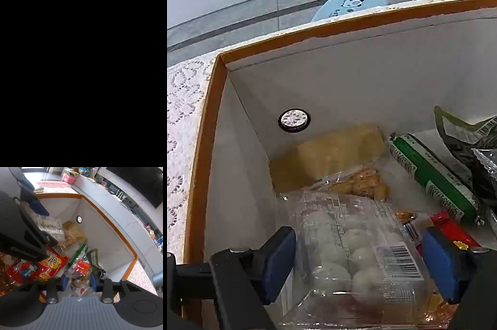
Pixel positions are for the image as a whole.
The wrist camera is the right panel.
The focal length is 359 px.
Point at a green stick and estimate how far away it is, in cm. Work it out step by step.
Position in the image: (430, 177)
Opposite edges: (423, 187), (445, 166)
Span in pixels = √((445 - 423)² + (187 - 166)²) = 30 px
Physical span ≈ 2.0 cm
Depth = focal length · physical span / span in pixels = 359 · 2.0 / 30 = 23.9 cm
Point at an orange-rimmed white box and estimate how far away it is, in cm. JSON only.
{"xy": [361, 21], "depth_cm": 20.0}
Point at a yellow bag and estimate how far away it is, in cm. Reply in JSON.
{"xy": [328, 156], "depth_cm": 25.1}
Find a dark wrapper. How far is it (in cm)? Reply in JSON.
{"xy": [495, 129], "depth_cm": 23.5}
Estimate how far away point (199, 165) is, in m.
0.144
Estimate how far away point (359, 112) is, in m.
0.254
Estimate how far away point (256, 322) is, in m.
0.065
